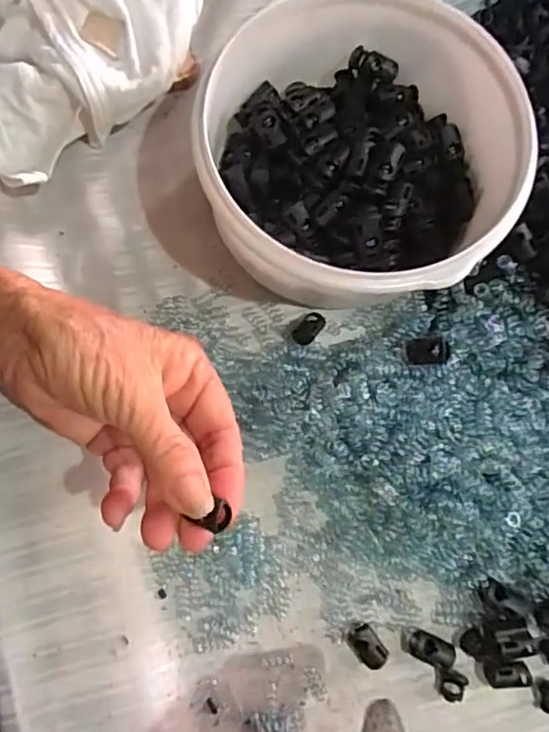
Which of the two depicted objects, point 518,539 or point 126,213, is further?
point 126,213

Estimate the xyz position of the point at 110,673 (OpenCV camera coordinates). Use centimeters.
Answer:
(-8.3, 15.1, 27.7)

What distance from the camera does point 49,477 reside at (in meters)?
0.291

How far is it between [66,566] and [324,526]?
5.34 inches

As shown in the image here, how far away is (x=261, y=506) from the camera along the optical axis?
0.314 m

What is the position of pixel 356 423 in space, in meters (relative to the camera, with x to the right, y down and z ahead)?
(0.039, 0.030, 0.309)

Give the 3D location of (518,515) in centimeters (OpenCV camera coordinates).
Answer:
(11.5, 7.3, 30.2)

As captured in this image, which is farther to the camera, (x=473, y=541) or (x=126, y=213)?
(x=126, y=213)

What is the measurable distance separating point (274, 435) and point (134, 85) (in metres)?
0.210

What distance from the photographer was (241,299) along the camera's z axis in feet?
1.104

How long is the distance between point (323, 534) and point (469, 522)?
7.2cm

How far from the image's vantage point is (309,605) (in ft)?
1.009

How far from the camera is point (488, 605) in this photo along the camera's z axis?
30.9 centimetres

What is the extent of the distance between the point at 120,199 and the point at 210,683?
273mm

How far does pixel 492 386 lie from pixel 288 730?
7.88 inches

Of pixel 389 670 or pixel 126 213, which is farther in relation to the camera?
pixel 126 213

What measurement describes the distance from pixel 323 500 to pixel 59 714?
6.62 inches

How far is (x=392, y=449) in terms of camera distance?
30.6 cm

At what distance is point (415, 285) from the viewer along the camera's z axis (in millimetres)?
274

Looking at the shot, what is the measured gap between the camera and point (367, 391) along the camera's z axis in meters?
0.312

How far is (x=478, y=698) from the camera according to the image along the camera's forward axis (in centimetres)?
31.2
